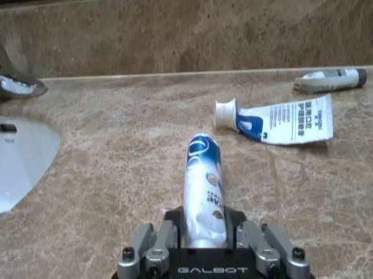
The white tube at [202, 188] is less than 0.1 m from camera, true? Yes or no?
no
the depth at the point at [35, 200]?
I'd estimate 0.290 m.
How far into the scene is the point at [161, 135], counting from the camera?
Roughly 0.361 m from the viewpoint.
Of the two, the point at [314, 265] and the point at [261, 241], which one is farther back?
The point at [314, 265] is the farther one.
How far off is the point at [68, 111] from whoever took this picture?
I'd say 0.461 m.
